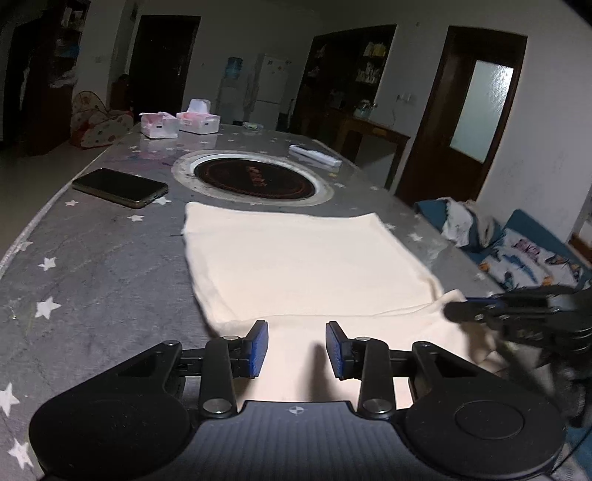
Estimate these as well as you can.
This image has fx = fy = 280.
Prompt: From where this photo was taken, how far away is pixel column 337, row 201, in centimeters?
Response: 48.8 centimeters

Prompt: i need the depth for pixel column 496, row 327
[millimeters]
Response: 168 millimeters

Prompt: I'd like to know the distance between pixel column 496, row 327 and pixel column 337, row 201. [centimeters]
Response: 36.6 centimeters

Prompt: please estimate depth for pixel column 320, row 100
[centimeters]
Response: 409.9 centimeters

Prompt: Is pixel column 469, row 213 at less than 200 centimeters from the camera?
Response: yep

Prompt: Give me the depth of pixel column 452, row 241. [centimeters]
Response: 114.1 centimeters

